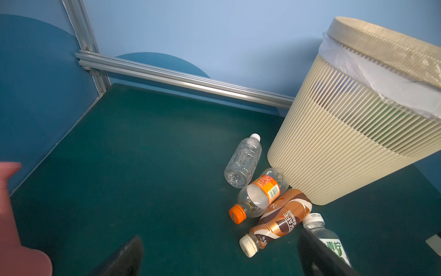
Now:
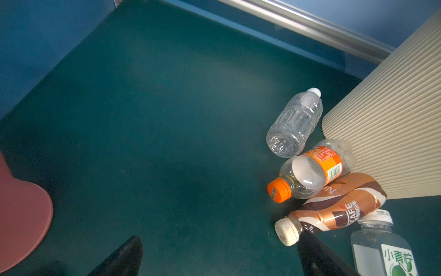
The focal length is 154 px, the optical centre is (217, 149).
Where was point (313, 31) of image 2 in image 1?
[247, 96]
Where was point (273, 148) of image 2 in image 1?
[231, 182]
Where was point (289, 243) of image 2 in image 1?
[250, 255]
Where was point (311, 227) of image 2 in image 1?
[264, 237]
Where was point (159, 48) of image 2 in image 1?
[137, 121]
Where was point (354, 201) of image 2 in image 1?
[289, 210]
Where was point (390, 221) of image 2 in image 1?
[322, 220]
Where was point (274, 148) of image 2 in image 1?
[232, 182]
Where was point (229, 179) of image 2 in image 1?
[200, 213]
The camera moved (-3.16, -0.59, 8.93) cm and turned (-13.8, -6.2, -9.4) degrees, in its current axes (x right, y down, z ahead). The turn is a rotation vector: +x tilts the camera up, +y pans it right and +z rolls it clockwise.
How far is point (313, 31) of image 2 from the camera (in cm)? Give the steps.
Same point in image 1: (247, 96)
Lens distortion: small, but non-square pixels can throw off triangulation
Depth by eye ~ 33.4 cm
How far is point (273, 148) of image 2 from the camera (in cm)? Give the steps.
Same point in image 1: (231, 182)
Lens distortion: small
With the camera's turn undone = (231, 182) rotated by (13.8, 6.2, 9.4) degrees = (245, 148)
Shift in x = 245 - 273 = -28 px
Pixels from centre = 245 - 217 = 28 px
Depth = (focal length * move right - pixels from centre * move ahead) / shift = (154 * (-3.16) - 28 * 8.93) / (-28) = (-486.64 - 250.04) / (-28) = -736.68 / (-28) = 26.3 cm
